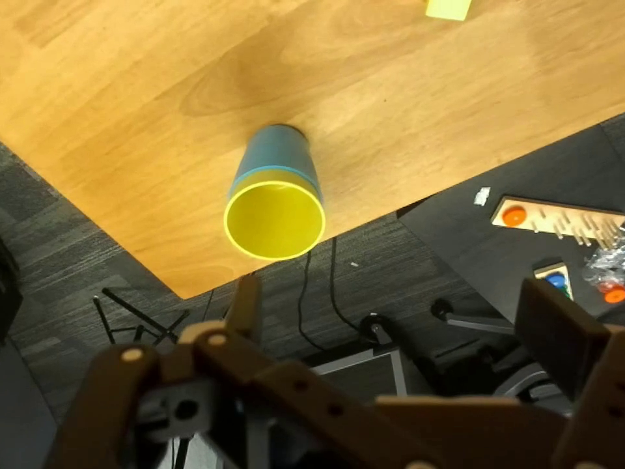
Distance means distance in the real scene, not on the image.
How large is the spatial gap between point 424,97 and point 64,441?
0.393m

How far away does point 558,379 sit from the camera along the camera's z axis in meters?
0.137

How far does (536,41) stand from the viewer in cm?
38.4

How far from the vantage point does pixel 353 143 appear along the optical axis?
44.4cm

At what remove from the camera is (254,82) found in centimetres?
40.1

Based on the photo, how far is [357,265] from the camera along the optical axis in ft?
5.185

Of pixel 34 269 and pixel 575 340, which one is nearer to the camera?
pixel 575 340

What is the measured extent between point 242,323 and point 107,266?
1652 mm

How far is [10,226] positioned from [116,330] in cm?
55.9

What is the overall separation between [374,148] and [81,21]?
0.264 metres

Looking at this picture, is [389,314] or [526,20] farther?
[389,314]

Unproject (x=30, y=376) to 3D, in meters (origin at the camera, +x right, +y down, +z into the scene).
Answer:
(-1.238, 0.623, 2.059)

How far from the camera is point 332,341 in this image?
1852 millimetres

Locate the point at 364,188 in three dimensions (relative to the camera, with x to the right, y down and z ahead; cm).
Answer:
(5.2, -4.6, 47.8)

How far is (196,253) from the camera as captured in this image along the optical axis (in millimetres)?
533

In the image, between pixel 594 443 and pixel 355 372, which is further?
pixel 355 372

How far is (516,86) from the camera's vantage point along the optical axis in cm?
40.9

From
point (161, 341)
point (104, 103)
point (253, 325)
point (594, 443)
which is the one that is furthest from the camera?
point (161, 341)

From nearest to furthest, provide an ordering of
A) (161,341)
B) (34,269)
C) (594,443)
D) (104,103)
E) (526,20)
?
(594,443) → (526,20) → (104,103) → (34,269) → (161,341)

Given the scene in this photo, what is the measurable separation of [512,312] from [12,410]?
1.918 metres

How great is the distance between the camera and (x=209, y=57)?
1.265ft

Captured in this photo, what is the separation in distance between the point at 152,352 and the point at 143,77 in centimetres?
34.4

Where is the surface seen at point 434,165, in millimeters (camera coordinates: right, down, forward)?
(116, -66, 460)
